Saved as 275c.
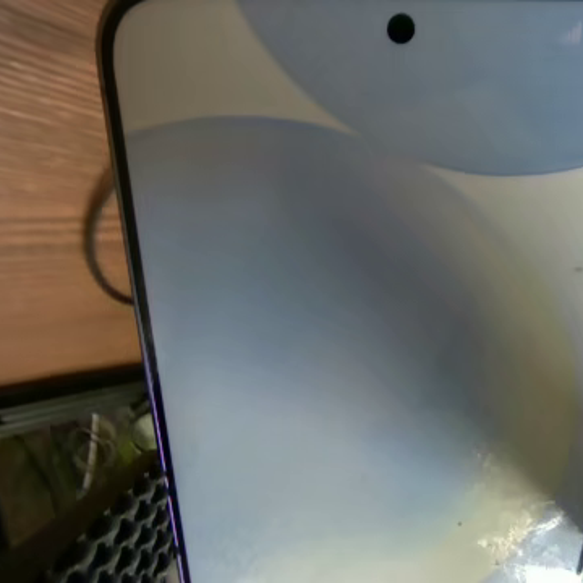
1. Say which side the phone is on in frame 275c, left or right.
right
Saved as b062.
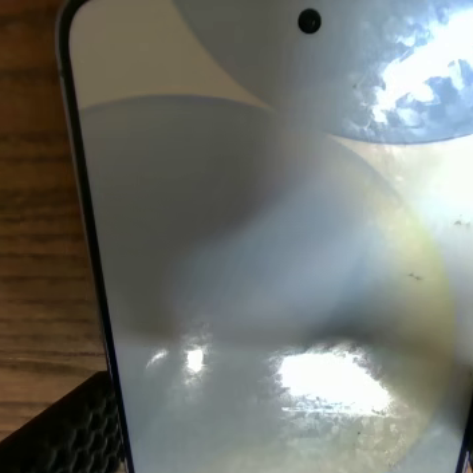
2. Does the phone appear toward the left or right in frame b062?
right
